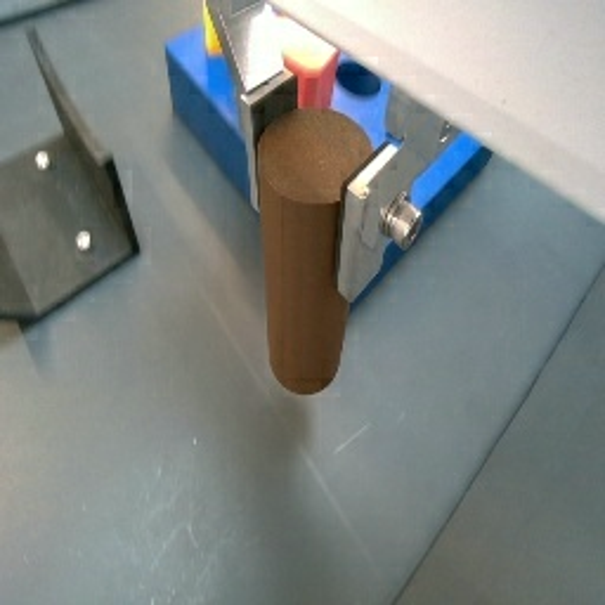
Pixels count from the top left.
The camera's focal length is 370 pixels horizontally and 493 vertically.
the spot at pixel (x=433, y=327) camera depth - 292 mm
viewer distance to the spot at pixel (x=135, y=424) - 236 mm
the spot at pixel (x=93, y=194) camera distance - 295 mm
